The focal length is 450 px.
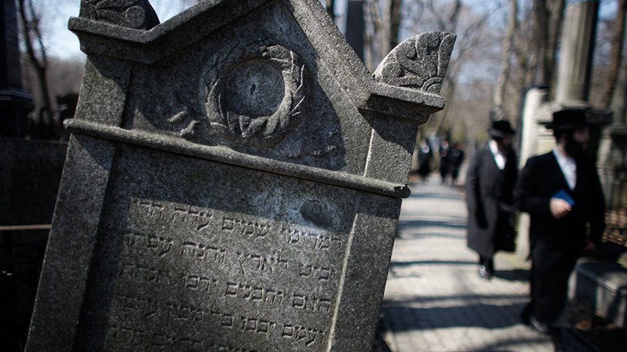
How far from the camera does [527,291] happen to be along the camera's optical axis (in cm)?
599

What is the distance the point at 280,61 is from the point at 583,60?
667 centimetres

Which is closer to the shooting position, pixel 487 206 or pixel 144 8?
pixel 144 8

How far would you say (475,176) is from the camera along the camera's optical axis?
241 inches

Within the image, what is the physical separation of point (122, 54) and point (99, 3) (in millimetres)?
254

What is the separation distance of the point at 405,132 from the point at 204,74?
44.2 inches

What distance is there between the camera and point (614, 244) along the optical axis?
237 inches

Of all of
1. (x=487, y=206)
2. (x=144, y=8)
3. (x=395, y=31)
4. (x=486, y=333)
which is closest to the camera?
(x=144, y=8)

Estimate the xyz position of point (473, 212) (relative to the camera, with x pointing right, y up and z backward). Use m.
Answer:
(2.18, -0.50, -6.03)

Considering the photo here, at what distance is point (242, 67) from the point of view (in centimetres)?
240

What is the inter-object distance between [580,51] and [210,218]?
283 inches

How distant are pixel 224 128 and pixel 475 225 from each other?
4.70 meters

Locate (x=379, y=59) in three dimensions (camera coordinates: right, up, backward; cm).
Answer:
(368, 652, -2479)

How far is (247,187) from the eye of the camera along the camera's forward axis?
96.1 inches

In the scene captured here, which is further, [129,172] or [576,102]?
[576,102]

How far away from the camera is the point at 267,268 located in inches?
97.5

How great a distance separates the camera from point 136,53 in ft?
7.44

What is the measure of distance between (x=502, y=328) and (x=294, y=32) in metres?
3.93

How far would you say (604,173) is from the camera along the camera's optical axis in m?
7.17

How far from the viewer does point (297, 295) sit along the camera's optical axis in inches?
97.9

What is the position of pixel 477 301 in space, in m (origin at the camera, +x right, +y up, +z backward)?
(2.03, -1.56, -5.48)

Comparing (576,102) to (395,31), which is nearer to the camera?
(576,102)

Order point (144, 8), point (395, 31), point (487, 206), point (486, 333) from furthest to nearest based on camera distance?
point (395, 31)
point (487, 206)
point (486, 333)
point (144, 8)
